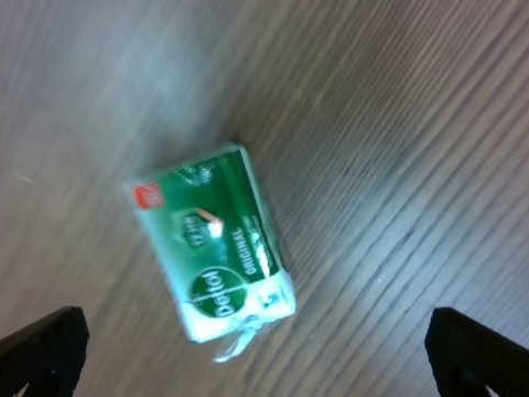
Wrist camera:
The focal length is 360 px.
Input: Looking at the green Dettol packet, how wide is it?
Output: 56 mm
